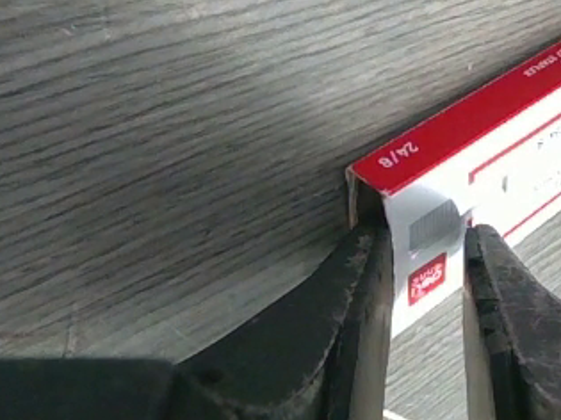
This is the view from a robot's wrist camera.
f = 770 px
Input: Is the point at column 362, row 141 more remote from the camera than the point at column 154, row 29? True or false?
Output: true
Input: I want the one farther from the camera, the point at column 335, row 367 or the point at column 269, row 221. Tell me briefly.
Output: The more distant is the point at column 269, row 221.
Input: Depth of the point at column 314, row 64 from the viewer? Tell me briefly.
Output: That's 120 millimeters.
